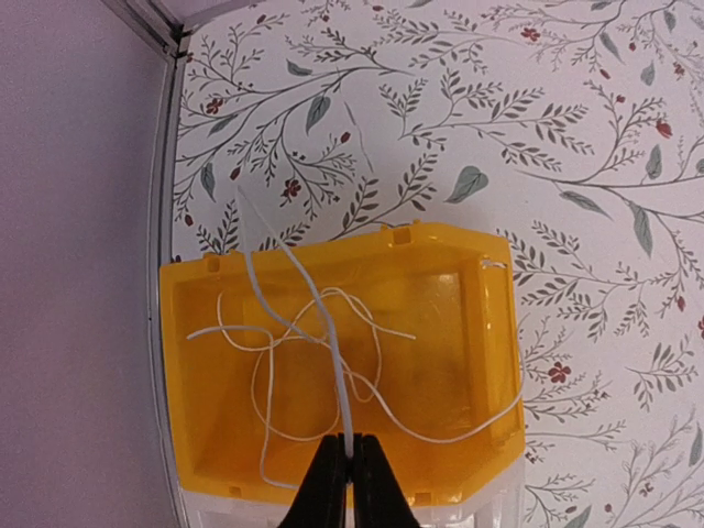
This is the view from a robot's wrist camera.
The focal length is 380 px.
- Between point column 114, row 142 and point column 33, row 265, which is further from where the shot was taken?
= point column 114, row 142
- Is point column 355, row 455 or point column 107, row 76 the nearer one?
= point column 355, row 455
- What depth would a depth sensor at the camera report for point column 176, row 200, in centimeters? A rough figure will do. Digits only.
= 27
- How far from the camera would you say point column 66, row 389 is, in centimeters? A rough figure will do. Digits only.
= 21
